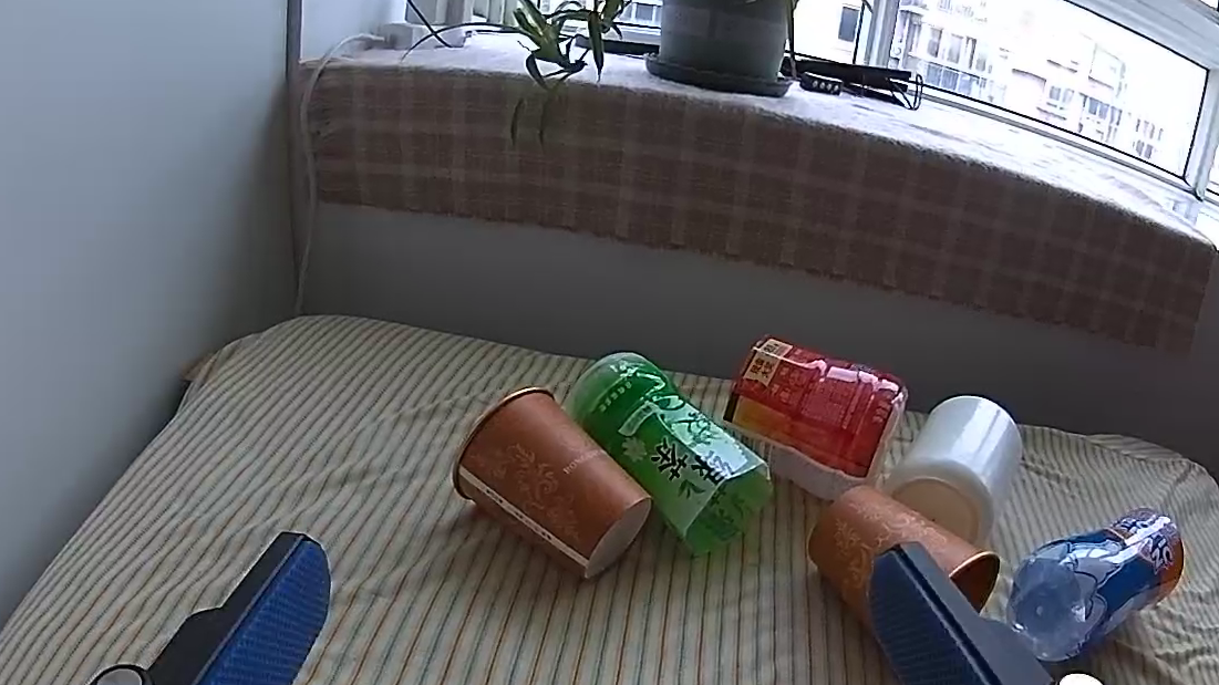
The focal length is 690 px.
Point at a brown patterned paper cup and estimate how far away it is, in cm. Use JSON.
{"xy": [553, 483], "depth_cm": 31.4}
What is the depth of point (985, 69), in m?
1.108
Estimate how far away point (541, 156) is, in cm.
54.9
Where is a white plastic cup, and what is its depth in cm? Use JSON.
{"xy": [962, 453], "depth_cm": 33.4}
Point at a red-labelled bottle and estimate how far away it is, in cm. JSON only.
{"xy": [818, 394], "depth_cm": 36.8}
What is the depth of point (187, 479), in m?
0.345
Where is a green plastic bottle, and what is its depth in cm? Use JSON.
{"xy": [674, 453], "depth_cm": 34.2}
